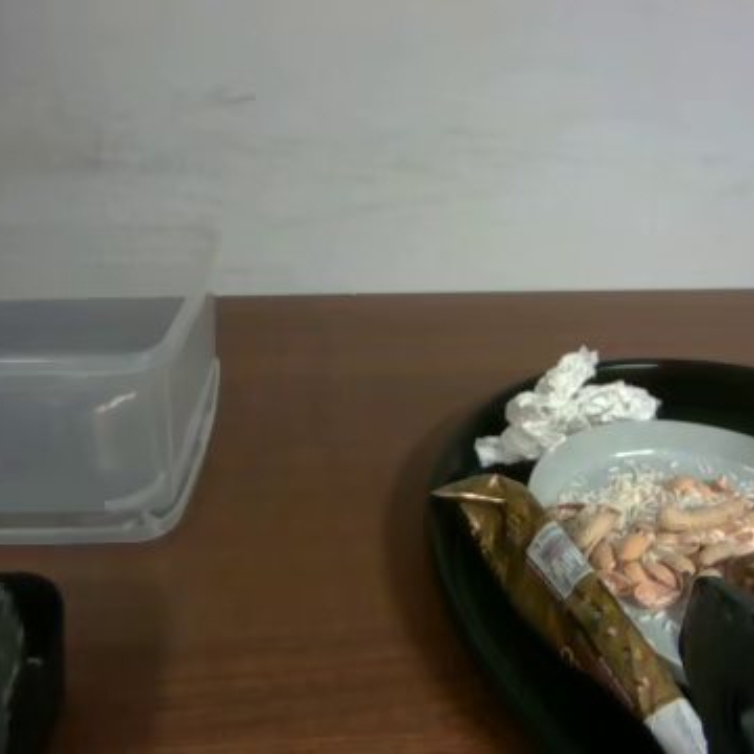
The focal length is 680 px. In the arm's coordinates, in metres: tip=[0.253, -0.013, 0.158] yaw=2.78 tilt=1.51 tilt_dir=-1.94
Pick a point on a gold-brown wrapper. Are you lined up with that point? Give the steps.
Gold-brown wrapper: pixel (587, 627)
Going straight down, the gripper lands: below the picture
Gap right in the picture ≈ 0.096 m
Gap up in the picture ≈ 0.120 m
Picture right, in the arm's axes = (cos(yaw), sin(yaw)) = (cos(2.78), sin(2.78)) = (-0.935, 0.354)
Picture up, in the arm's axes = (-sin(yaw), cos(yaw)) = (-0.354, -0.935)
Move = gap right × picture right + gap up × picture up = 0.096 × (-0.935, 0.354) + 0.120 × (-0.354, -0.935) = (-0.132, -0.078) m
Goal = tip + move = (0.253, -0.013) + (-0.132, -0.078) = (0.121, -0.091) m
Length of the move = √((-0.132)² + (-0.078)²) = 0.153 m
Lined up (within 0.02 m)? 0.153 ≥ 0.02, so no
